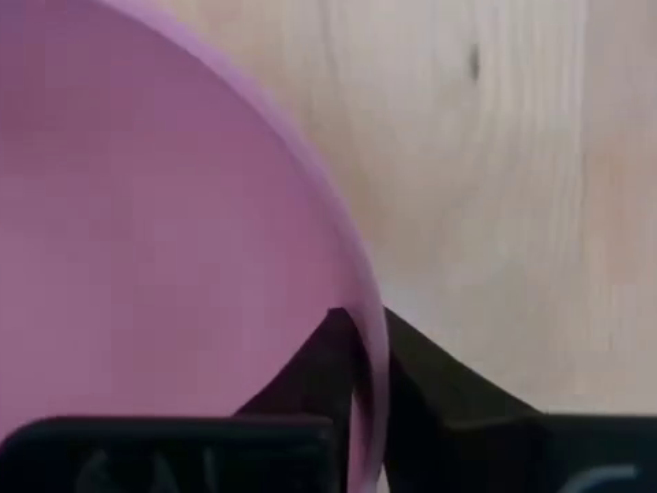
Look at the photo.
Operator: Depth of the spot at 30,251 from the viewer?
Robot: Somewhere near 13.3 cm.
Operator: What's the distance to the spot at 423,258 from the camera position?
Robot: It's 15.2 cm away.
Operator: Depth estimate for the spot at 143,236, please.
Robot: Close to 13.3 cm.
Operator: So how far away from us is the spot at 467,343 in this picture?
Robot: About 15.9 cm from the camera.
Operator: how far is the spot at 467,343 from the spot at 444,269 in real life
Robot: Estimated: 2.9 cm.
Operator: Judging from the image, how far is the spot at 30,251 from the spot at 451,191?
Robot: Straight line: 13.5 cm.
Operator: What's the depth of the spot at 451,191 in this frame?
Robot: 14.8 cm.
